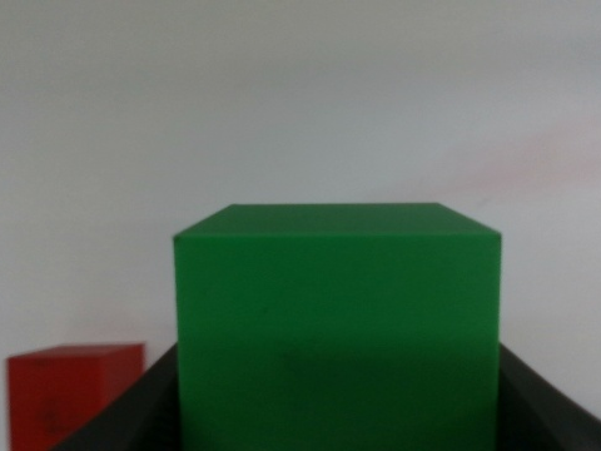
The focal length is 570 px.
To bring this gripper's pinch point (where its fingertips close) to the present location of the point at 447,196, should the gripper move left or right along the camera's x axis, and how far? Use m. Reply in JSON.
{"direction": "right", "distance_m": 0.071}

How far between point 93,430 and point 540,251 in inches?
10.63

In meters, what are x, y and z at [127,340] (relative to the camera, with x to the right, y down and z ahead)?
(-0.098, 0.065, 0.326)

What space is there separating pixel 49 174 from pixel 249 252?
11.27 inches

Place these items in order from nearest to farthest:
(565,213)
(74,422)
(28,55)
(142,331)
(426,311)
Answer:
(426,311) → (74,422) → (565,213) → (142,331) → (28,55)

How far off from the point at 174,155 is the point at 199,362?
253 millimetres

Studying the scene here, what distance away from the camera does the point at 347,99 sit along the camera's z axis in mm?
326

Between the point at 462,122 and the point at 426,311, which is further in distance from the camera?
the point at 462,122

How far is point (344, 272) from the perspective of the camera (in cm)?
9.3

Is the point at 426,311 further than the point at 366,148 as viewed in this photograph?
No

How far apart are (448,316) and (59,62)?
32.9 cm

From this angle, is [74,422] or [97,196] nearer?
[74,422]

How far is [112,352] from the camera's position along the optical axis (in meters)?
0.292

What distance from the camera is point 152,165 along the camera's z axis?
0.334m

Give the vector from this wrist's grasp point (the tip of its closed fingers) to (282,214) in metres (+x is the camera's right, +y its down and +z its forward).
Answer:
(-0.015, -0.034, 0.037)

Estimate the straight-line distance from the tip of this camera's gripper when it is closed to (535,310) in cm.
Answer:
21.4

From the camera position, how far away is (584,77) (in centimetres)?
30.5

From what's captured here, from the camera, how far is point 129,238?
12.94 inches

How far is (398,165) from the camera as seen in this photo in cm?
31.7

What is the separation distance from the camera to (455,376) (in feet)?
0.312

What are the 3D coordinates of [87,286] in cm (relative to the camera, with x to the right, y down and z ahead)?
(-12.2, 3.5, 32.9)

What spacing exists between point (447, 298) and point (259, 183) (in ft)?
0.789

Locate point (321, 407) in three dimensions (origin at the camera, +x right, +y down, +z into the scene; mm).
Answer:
(3, 31, 95)

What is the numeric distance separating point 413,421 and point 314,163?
24.0 cm

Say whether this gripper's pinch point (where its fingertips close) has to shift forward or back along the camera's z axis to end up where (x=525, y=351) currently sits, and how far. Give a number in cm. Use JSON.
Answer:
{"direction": "forward", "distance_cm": 18.0}

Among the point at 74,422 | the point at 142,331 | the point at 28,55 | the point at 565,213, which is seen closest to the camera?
the point at 74,422

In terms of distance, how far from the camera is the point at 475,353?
9.5 cm
